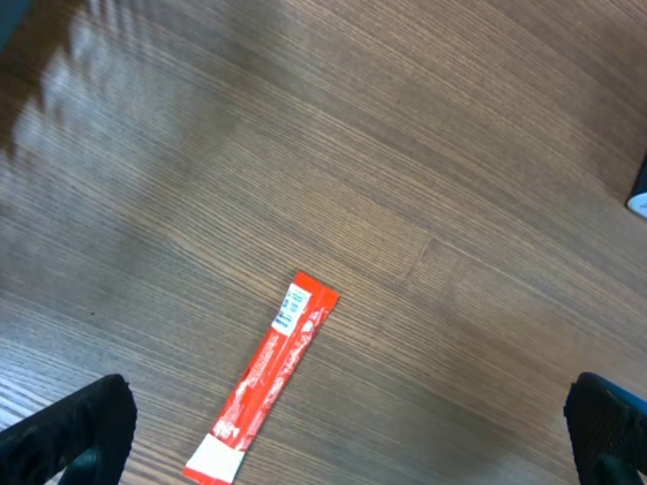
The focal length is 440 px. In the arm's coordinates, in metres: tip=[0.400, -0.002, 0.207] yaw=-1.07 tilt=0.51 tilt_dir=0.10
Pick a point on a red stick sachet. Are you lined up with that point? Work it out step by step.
Red stick sachet: at (312, 298)
Spot straight below the gripper: (284, 294)
Gap right in the picture ≈ 0.020 m
Gap up in the picture ≈ -0.004 m
Picture right, in the arm's axes = (cos(yaw), sin(yaw)) = (cos(-1.07), sin(-1.07)) = (0.480, -0.877)
Picture up, in the arm's axes = (-sin(yaw), cos(yaw)) = (0.877, 0.480)
Move = gap right × picture right + gap up × picture up = 0.020 × (0.480, -0.877) + (-0.004) × (0.877, 0.480) = (0.006, -0.019) m
Goal = tip + move = (0.400, -0.002) + (0.006, -0.019) = (0.406, -0.021) m
Distance to move = √(0.006² + (-0.019)²) = 0.01992 m
Lined up (within 0.02 m)? 0.01992 < 0.02, so yes
